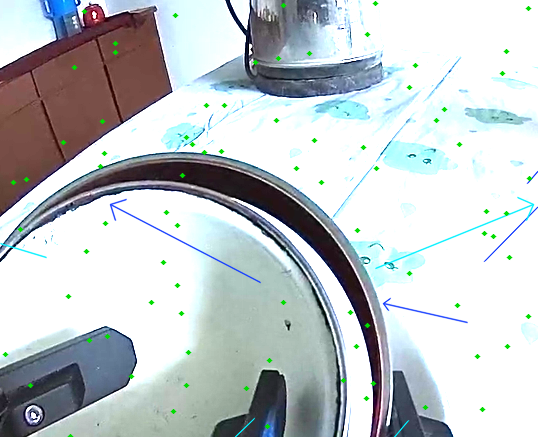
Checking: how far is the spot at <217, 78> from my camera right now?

0.60 m

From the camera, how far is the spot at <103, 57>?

1.98 m

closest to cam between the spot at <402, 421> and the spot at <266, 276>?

the spot at <402, 421>

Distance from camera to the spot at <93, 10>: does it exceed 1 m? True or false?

true

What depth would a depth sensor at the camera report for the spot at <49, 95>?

1.79 m

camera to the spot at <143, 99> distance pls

2.29 m

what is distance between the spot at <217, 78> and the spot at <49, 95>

1.56 m

